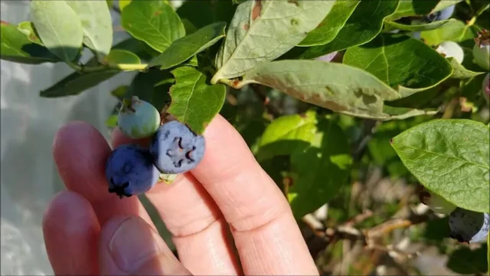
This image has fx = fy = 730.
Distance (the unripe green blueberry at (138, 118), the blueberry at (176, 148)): 0.6 inches
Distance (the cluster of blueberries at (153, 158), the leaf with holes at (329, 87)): 2.4 inches
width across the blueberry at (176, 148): 0.6 inches
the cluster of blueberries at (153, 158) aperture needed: 1.1 inches
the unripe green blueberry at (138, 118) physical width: 0.5 inches
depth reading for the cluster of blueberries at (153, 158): 8.6 inches
